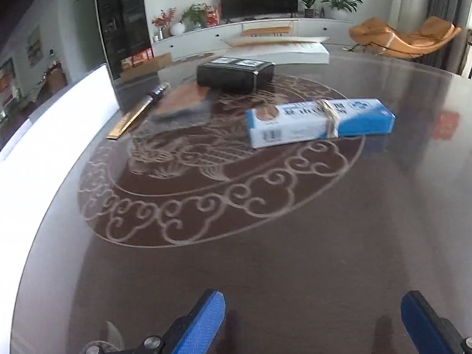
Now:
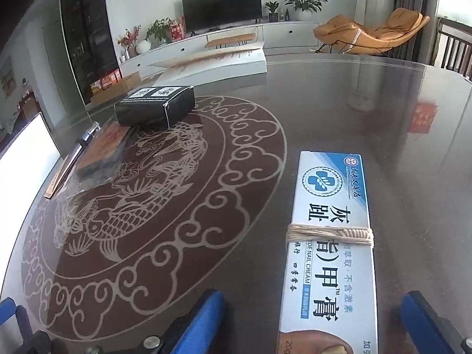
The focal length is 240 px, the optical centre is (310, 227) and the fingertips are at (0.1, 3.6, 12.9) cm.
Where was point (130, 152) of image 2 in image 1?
[216, 107]
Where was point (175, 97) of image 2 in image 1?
[263, 68]
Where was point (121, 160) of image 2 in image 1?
[207, 111]
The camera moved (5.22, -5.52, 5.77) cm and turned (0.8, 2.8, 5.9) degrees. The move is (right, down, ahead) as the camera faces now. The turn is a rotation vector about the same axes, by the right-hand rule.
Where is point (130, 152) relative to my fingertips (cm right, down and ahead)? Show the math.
Match in image 1: (216, 107)
Lens distortion: too large to triangulate
Estimated depth ≈ 20.5 cm
Right of the camera ≈ -20.3 cm
Down from the camera ≈ -8.5 cm
From the fingertips = (right, down, depth) - fingertips = (-20.3, -8.5, 20.5) - (0.1, 3.6, 12.9) = (-20.4, -12.1, 7.6) cm
Would the fingertips close on that exact spot? no
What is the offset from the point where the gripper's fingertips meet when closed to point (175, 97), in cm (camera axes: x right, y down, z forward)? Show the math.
Match in image 1: (263, 68)
Lens distortion: too large to triangulate
Estimated depth ≈ 21.0 cm
Right of the camera ≈ -15.3 cm
Down from the camera ≈ -14.7 cm
From the fingertips = (right, down, depth) - fingertips = (-15.3, -14.7, 21.0) - (0.1, 3.6, 12.9) = (-15.4, -18.3, 8.1) cm
Would the fingertips close on that exact spot? no
